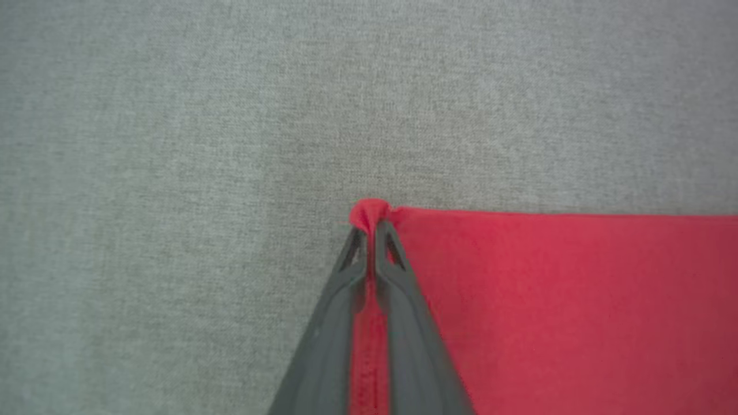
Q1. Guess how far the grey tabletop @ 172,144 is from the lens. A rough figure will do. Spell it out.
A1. One hundred seven millimetres.

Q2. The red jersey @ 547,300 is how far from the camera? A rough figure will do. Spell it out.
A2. Ninety-six millimetres.

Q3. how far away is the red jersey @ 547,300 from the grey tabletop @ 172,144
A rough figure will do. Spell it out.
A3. One hundred fifty millimetres.

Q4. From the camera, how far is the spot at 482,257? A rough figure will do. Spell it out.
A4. Ninety-nine millimetres.

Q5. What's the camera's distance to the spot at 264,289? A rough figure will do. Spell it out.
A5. Ninety-eight millimetres.

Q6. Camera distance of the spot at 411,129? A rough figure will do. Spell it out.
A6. One hundred six millimetres.

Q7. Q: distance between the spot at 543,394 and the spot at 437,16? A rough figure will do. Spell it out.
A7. One hundred forty-seven millimetres.

